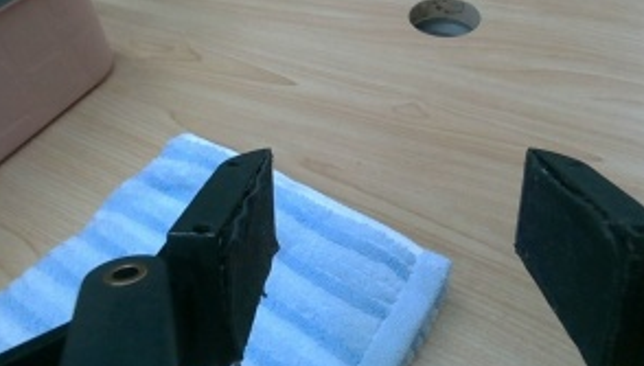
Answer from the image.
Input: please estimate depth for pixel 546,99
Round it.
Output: I'd estimate 0.26 metres.
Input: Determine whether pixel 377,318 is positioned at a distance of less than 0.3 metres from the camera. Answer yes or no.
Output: Yes.
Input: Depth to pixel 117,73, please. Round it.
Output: Roughly 0.31 metres from the viewpoint.
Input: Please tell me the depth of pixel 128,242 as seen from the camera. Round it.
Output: Looks like 0.20 metres.
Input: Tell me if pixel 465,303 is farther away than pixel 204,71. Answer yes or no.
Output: No.
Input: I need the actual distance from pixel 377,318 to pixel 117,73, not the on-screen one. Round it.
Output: My estimate is 0.24 metres.
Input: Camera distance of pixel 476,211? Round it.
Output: The camera is 0.22 metres from pixel 476,211.
